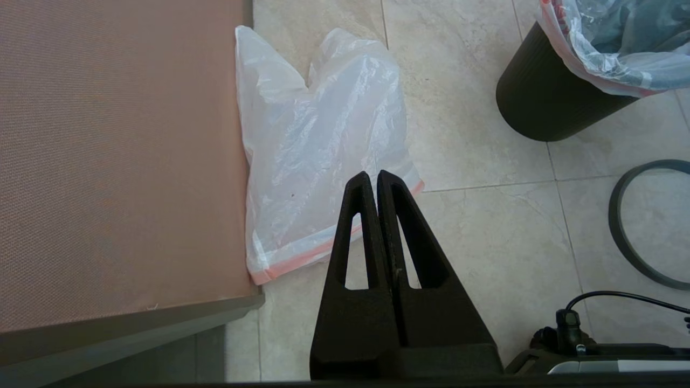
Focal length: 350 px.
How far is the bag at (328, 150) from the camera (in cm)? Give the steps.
Real size ≈ 27.0 cm
Edges: (246, 155), (405, 146)
Size in pixels = √((405 − 246)² + (155 − 146)²) = 159 px
Depth = focal length × real size / size in pixels = 350 × 27.0 / 159 = 59.4 cm
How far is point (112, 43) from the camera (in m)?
0.284
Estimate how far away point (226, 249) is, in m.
0.491
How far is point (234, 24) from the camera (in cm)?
64.3
